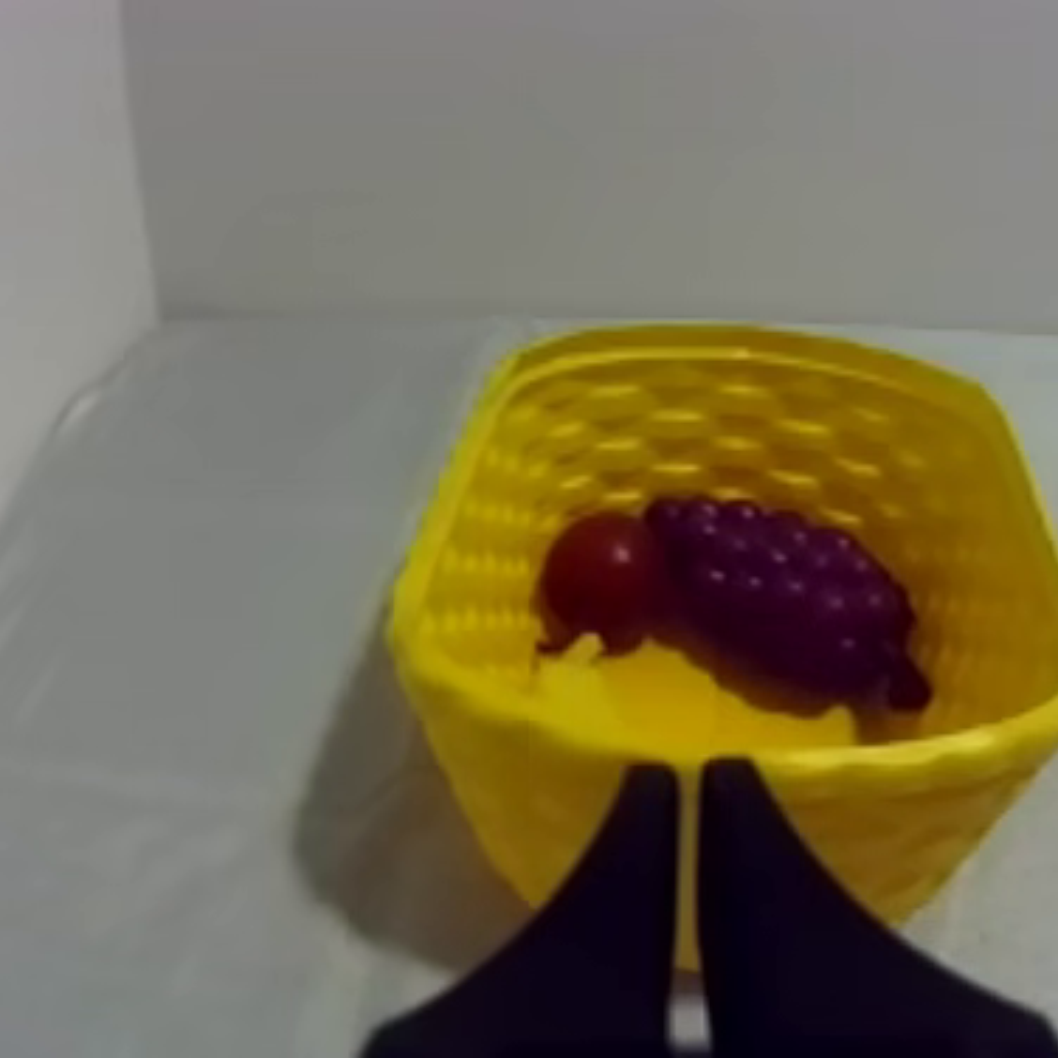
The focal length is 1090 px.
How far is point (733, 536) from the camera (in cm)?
41.7
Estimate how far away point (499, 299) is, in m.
0.716
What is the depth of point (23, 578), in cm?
48.1
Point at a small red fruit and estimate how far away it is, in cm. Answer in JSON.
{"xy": [600, 572], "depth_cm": 40.8}
